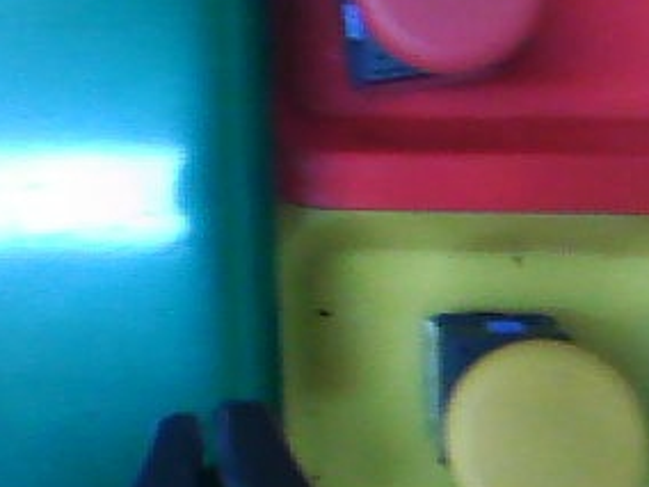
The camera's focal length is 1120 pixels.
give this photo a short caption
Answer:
gripper over brightly colored panels
Is the spot at (222, 120) in front of the adjacent tray seen at (382, 472), as seen from the camera?
Answer:
Yes.
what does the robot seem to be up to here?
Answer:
probably reaching toward colored panels with round pieces
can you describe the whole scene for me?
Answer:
a shiny teal surface with a bright glare fills the left side, and on the right a red tray-like panel sits above a yellow one. each panel has a round piece in a matching color over a dark blocky part. dark gripper fingers poke in at the bottom, and the picture is a bit blurry.
What distance separates the spot at (567, 321) from the camera? Roughly is fine.
Answer:
300 millimetres.
